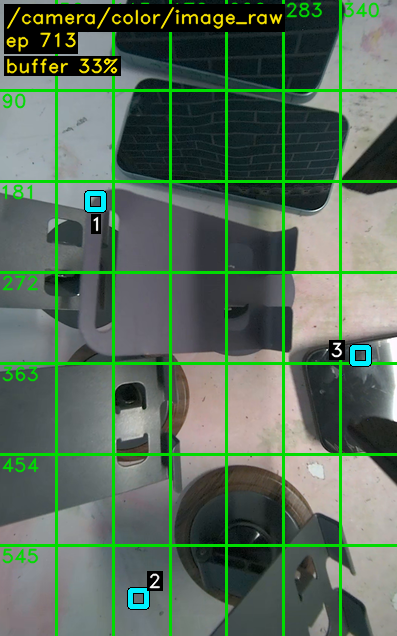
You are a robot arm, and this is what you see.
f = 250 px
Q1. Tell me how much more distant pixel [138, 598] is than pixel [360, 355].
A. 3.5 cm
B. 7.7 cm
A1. A

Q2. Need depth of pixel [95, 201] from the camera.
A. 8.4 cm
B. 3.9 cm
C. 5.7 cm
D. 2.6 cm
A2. A

